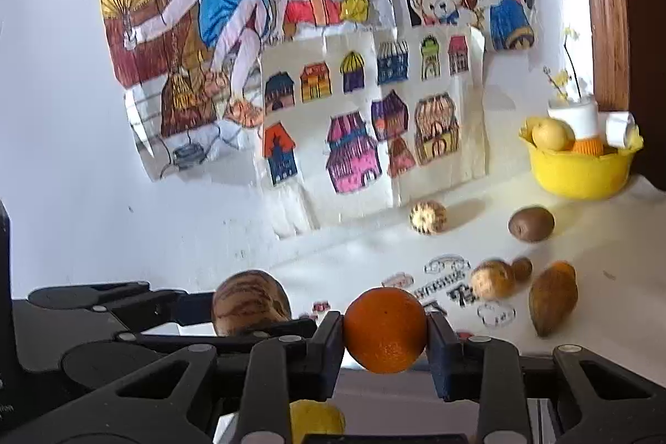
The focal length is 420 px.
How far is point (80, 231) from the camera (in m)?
0.435
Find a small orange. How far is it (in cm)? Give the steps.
Location: (384, 325)
Endpoints: (385, 287), (385, 373)
Size in pixels = 373 - 287 = 86 px
Real size: about 2.9 cm
Depth = focal length * real size / size in pixels = 420 * 2.9 / 86 = 14.2 cm
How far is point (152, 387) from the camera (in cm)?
7.2
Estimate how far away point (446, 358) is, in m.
0.103
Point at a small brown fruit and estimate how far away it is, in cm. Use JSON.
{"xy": [553, 292], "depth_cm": 38.9}
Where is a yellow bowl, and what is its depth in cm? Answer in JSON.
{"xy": [569, 174], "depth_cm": 58.3}
